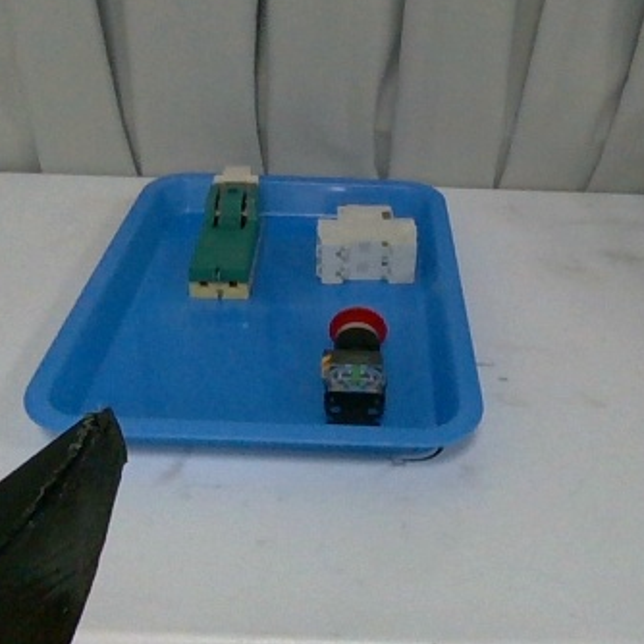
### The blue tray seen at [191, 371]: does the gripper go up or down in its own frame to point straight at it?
down

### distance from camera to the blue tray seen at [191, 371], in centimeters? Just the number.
50.5

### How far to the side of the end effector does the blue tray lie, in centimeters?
left 11.4

